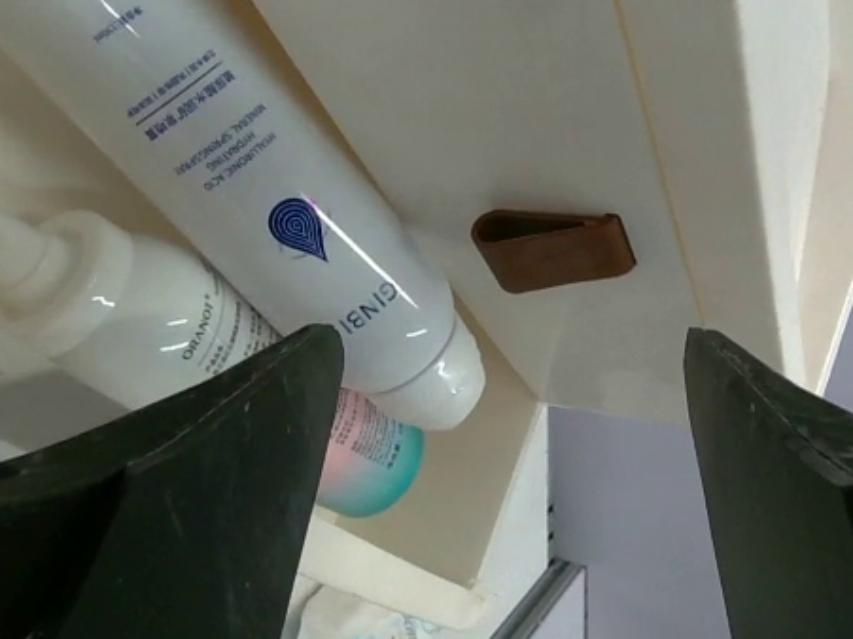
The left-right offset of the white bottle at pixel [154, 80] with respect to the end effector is 0.074m left.
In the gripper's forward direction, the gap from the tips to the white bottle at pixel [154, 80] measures 0.043m.
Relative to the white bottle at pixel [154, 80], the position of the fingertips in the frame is lower.
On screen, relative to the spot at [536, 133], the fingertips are lower.
